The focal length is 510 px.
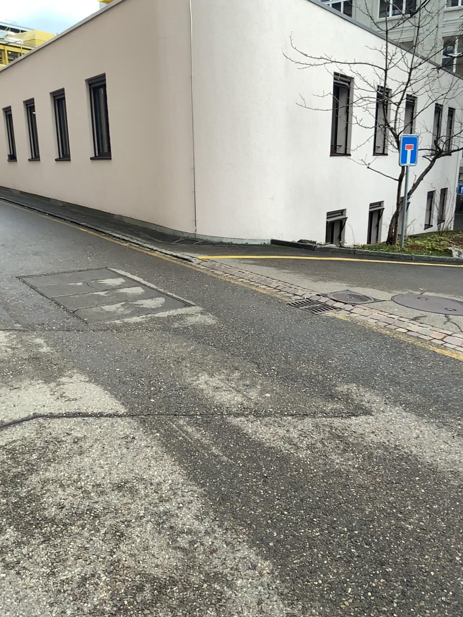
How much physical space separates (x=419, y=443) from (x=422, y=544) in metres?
0.84

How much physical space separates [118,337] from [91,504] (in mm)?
2213

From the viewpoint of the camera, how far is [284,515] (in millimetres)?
2279

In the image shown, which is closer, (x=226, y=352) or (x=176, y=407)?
(x=176, y=407)

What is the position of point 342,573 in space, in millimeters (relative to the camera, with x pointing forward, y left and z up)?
(1983, -432, -1051)

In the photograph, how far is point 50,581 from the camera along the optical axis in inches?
74.8

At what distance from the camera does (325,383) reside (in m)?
3.67

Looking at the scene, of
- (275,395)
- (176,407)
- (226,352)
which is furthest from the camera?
(226,352)

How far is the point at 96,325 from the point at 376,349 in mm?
2504

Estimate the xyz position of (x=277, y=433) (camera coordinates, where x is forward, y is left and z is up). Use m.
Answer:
(2.97, -0.27, -0.76)

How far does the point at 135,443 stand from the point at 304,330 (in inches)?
95.4

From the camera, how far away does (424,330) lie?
497 centimetres

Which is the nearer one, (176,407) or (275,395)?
(176,407)

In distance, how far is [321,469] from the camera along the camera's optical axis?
2.63m

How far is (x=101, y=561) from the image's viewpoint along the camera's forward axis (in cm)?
199

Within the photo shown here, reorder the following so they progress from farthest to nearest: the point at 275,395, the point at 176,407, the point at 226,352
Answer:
the point at 226,352, the point at 275,395, the point at 176,407

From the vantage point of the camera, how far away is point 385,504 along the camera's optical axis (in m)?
2.39

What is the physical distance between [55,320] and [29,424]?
1.96 meters

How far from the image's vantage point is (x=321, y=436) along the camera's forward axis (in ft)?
9.69

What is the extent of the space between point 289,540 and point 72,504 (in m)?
0.97

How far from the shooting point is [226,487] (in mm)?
2471

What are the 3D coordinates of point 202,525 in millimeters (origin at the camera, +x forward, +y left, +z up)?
(2201, 120, -959)
